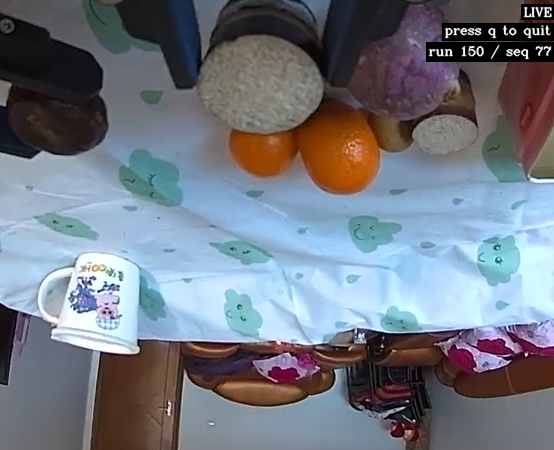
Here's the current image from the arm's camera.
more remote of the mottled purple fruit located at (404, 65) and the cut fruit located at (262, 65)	the mottled purple fruit
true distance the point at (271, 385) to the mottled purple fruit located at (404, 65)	401.2 cm
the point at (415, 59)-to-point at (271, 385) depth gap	371.7 cm
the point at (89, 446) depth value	378.7 cm
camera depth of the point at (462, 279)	40.8 cm
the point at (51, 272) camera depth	46.5 cm
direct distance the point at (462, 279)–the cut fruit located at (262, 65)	36.6 cm
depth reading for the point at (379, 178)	28.6 cm
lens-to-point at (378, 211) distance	32.9 cm
